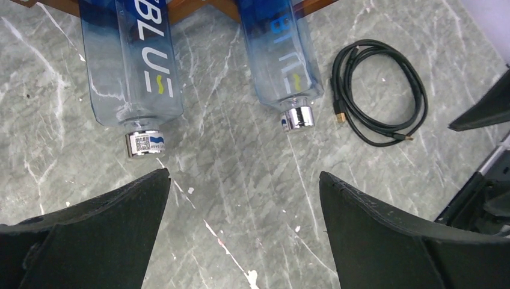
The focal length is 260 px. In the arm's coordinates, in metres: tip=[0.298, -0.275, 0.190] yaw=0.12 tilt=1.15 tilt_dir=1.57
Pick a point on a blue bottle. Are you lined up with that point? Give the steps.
Blue bottle: pixel (133, 85)
Where the gripper would land if lowered vertically: (211, 194)
Gap right in the picture ≈ -0.079 m
Gap up in the picture ≈ 0.078 m
Picture right, in the arm's axes = (cos(yaw), sin(yaw)) = (cos(0.12), sin(0.12)) = (0.993, 0.120)
Picture up, in the arm's axes = (-sin(yaw), cos(yaw)) = (-0.120, 0.993)
Move = gap right * picture right + gap up * picture up = -0.079 * (0.993, 0.120) + 0.078 * (-0.120, 0.993) = (-0.088, 0.068) m
New position = tip + move = (0.298, -0.275) + (-0.088, 0.068) = (0.210, -0.207) m
Length of the move = sqrt((-0.088)^2 + 0.068^2) = 0.111 m
Lined up (within 0.02 m)? 0.111 >= 0.02, so no
